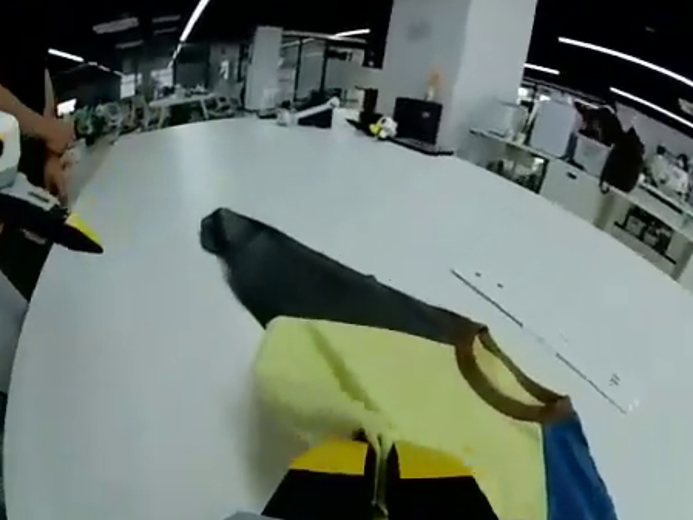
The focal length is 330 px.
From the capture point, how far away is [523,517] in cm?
14.9

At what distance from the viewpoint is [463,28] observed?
6.990 ft

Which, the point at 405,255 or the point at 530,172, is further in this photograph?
the point at 530,172

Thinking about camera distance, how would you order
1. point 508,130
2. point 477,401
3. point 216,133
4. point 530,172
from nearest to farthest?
point 477,401 → point 216,133 → point 508,130 → point 530,172

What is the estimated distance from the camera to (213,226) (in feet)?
1.47

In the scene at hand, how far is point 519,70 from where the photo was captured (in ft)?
8.40

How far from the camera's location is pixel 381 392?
0.800 feet

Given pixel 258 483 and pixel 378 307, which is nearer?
pixel 258 483

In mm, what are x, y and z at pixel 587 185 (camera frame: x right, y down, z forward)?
(1545, -524, 1676)

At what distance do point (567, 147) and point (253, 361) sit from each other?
7.902 ft

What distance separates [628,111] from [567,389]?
20.186ft

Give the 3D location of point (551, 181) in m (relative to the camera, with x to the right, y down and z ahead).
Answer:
(1.394, -0.575, 1.894)

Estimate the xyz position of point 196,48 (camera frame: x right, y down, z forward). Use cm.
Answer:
(-280.1, -390.1, 462.7)

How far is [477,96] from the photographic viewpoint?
251.3 centimetres

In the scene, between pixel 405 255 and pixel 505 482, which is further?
pixel 405 255

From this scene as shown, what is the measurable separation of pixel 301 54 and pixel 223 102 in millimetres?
1739

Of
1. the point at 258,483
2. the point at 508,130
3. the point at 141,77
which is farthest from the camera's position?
the point at 141,77

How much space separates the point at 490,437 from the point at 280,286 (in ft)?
0.85

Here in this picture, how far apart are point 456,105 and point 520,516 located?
288.5cm

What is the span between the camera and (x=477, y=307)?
362 mm

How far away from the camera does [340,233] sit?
1.604 ft

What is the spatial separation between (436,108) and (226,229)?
2.56 m

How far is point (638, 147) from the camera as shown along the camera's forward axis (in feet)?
4.62
